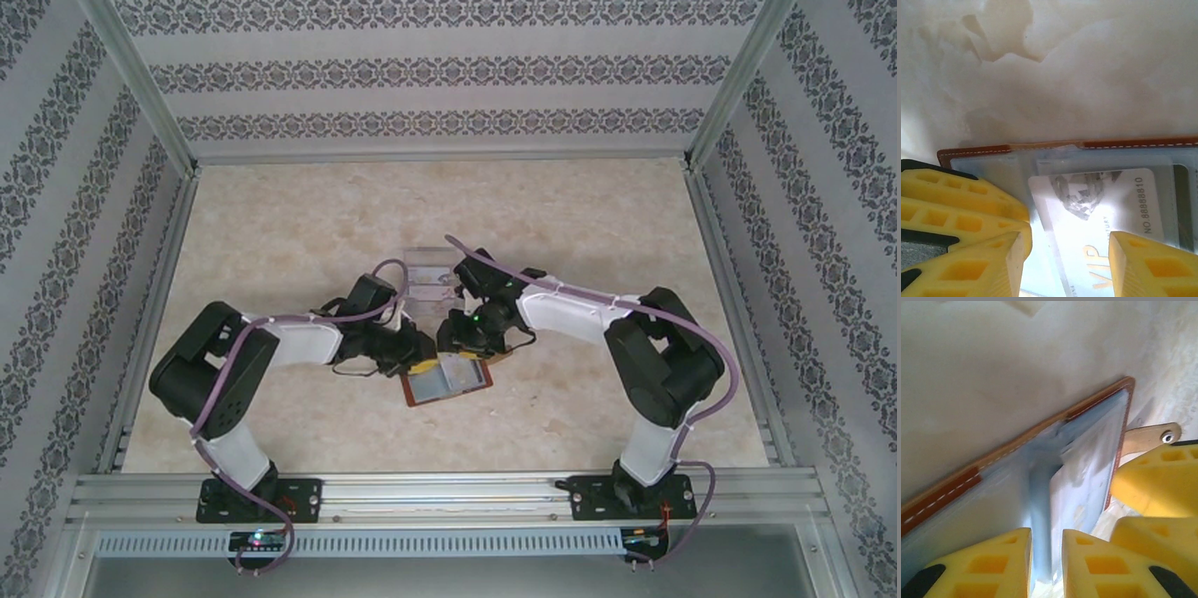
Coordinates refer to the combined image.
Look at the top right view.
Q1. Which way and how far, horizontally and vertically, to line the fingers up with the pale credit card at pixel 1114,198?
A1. Jog 1.9 cm right and 1.3 cm up.

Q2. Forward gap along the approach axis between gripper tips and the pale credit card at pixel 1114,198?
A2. Approx. 1.1 cm.

